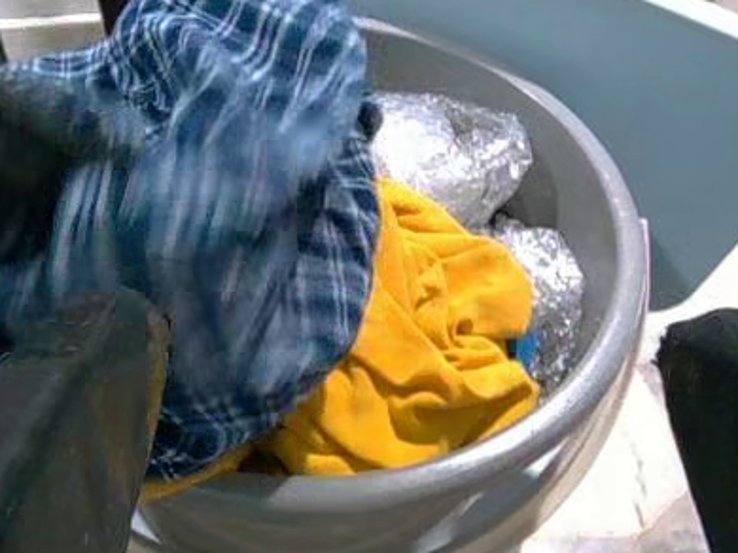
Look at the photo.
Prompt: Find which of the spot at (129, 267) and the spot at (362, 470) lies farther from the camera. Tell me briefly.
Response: The spot at (362, 470) is further away.

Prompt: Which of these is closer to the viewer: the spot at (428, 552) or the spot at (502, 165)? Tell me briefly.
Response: Should be the spot at (428, 552).

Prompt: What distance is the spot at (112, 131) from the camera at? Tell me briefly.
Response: The spot at (112, 131) sits about 0.251 meters away.

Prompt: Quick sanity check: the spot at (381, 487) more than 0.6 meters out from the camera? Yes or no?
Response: No

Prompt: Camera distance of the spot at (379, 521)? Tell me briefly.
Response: The camera is 0.299 meters from the spot at (379, 521).

